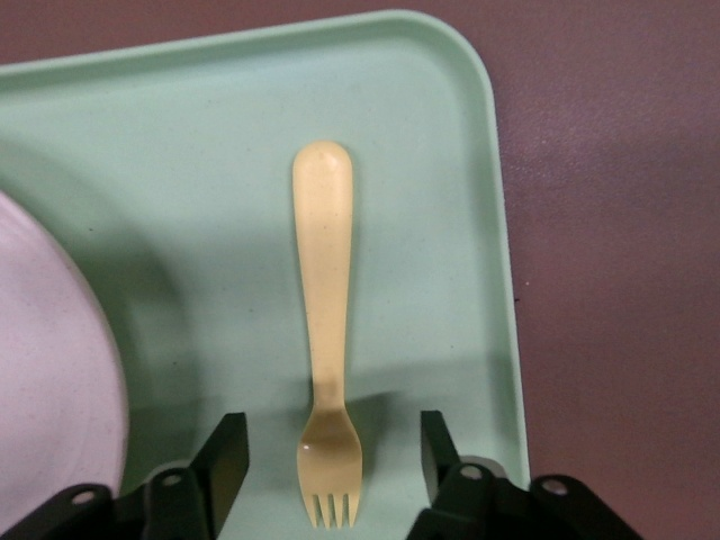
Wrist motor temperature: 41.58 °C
Roughly how far is the fork located at (324, 371) from the point at (141, 425) in the actual scene? Roughly is fine. Tell me briefly.
About 8 cm apart.
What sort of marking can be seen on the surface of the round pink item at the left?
Tiny dark speckles
In this picture, how far from the camera is the fork located at (324, 371)? Roughly is fine. Tell me briefly.
Depth: 17 cm.
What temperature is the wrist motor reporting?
41.58 °C
Depth of the point at (359, 249) from the viewer? Roughly is fine. Tell me briefly.
Maybe 17 cm.
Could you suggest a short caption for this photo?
Yellow fork on a pale green tray
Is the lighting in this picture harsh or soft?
The lighting is fairly soft and dim, with gentle, blurry shadows.
